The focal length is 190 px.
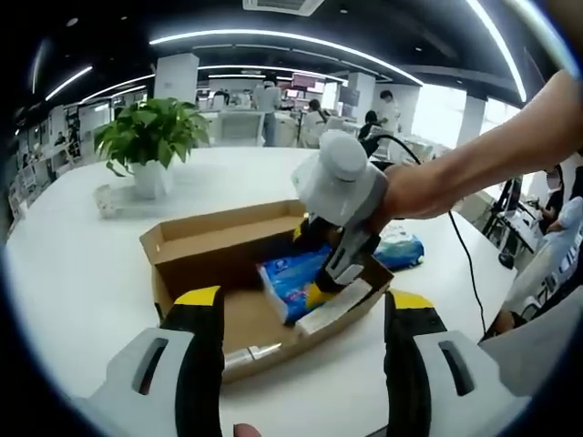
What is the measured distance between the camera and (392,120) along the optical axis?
9.853ft

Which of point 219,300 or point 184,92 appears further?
point 184,92

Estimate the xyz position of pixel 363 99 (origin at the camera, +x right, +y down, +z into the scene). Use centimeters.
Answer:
(208.0, -363.3, 528.7)

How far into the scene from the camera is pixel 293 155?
0.98 meters

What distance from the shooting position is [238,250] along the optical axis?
0.865ft

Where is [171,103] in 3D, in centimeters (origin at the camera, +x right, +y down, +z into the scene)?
(-32.0, -27.0, 34.7)

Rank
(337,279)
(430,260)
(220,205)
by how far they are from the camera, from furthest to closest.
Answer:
(220,205)
(430,260)
(337,279)

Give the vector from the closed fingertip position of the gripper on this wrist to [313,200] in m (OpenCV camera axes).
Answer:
(0.015, -0.060, 0.041)

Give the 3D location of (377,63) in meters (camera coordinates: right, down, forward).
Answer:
(2.227, -4.249, 3.992)

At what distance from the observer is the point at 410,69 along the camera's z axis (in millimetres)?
3692

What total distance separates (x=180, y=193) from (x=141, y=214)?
0.15 m

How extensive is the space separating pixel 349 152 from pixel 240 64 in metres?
6.56

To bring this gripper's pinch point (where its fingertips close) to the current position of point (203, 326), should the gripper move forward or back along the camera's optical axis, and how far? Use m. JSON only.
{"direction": "back", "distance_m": 0.056}

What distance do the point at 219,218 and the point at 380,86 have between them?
7551mm

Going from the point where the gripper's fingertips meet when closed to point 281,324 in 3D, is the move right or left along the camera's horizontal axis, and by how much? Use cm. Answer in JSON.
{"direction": "left", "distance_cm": 2.5}

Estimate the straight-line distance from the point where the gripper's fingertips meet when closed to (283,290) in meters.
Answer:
0.13

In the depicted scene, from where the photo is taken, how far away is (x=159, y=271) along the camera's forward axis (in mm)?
201

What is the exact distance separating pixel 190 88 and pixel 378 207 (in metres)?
5.91

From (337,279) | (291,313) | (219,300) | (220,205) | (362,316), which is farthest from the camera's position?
(220,205)

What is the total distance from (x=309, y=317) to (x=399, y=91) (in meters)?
7.04

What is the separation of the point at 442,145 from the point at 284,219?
5.37 m

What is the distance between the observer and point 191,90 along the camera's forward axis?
3.96 m

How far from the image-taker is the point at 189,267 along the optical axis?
8.94 inches

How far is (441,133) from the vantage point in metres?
3.91

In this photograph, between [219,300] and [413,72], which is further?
[413,72]

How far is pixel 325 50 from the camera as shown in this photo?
3886mm

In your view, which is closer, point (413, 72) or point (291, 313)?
point (291, 313)
